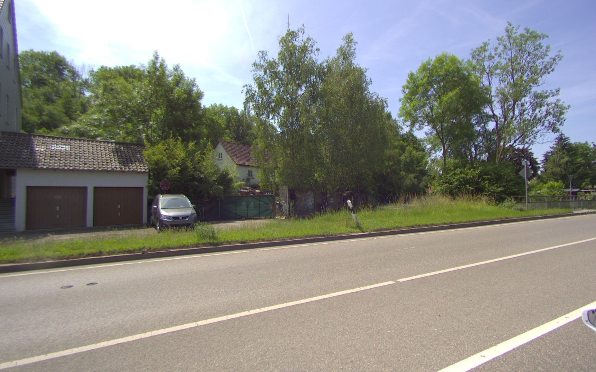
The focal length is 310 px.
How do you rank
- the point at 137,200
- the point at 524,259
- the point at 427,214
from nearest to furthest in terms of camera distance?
the point at 524,259
the point at 427,214
the point at 137,200

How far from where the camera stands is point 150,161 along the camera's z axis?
59.7ft

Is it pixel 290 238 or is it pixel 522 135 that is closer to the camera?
pixel 290 238

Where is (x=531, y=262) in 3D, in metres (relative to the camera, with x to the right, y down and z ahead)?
(4.82, 1.49, 6.38)

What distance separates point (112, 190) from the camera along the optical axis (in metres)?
17.3

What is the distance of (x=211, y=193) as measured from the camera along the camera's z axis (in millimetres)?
20061

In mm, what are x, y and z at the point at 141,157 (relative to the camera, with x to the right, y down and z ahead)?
(-9909, -1879, 19025)

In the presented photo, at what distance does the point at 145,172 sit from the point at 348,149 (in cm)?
1312

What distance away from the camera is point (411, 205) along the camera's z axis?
601 inches

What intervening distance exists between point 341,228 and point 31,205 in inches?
618

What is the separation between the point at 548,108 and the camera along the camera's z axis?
31309mm

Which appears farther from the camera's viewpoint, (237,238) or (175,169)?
(175,169)

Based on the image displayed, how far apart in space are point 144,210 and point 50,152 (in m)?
5.46

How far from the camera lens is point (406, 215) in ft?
43.4

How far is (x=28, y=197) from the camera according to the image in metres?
15.2

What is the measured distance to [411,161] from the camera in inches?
2111

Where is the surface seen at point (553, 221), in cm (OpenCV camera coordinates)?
(1167, 148, 1409)

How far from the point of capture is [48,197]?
15.6m

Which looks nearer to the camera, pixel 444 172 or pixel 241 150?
pixel 444 172

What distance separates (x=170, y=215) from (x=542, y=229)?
1548 centimetres

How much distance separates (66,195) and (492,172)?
27549mm

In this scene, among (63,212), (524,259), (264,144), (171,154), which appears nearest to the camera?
(524,259)

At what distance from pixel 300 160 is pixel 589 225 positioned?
1439 centimetres
